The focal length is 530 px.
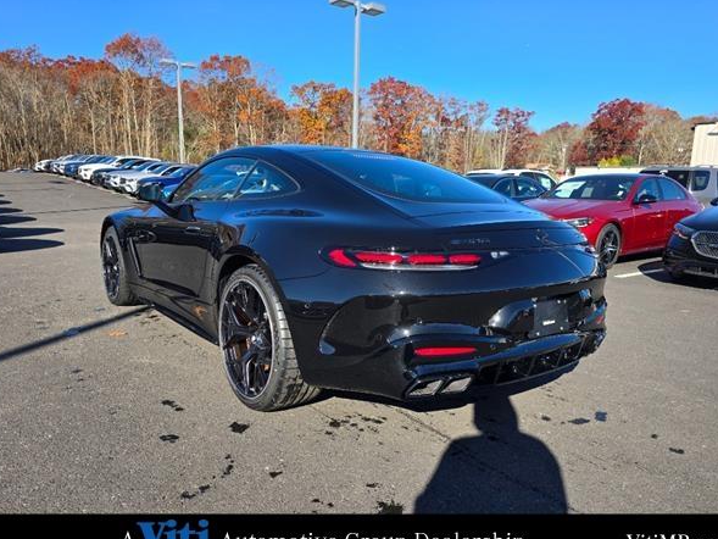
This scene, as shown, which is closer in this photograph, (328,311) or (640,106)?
(328,311)

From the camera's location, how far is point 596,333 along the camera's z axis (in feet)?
9.61

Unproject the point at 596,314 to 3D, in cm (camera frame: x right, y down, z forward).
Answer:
(131, 24, 294)

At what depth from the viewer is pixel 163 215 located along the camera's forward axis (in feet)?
13.2

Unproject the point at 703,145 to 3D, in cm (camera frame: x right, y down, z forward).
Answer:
(1955, -702, 3033)

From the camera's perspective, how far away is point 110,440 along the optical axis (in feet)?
8.72

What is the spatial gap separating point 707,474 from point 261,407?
86.2 inches

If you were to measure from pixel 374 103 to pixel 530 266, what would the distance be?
4623 cm

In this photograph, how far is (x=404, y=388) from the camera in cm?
232

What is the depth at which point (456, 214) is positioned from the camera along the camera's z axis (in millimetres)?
2729

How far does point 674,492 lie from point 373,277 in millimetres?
1599

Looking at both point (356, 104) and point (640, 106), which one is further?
point (640, 106)

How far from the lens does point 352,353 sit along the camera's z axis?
2.44 meters

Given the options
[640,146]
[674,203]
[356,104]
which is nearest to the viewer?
[674,203]

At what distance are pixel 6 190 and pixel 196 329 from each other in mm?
25189

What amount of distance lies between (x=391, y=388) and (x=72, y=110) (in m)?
68.8

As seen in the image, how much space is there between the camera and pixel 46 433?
8.90 ft

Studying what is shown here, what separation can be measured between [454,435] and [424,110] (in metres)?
47.5

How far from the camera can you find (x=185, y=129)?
191 feet

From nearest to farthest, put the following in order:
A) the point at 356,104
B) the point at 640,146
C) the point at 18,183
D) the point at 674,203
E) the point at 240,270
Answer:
1. the point at 240,270
2. the point at 674,203
3. the point at 356,104
4. the point at 18,183
5. the point at 640,146

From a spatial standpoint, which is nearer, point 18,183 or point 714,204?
point 714,204

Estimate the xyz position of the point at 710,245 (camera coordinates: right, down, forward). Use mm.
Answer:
(4151, -282, 6336)

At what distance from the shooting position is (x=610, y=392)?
342cm
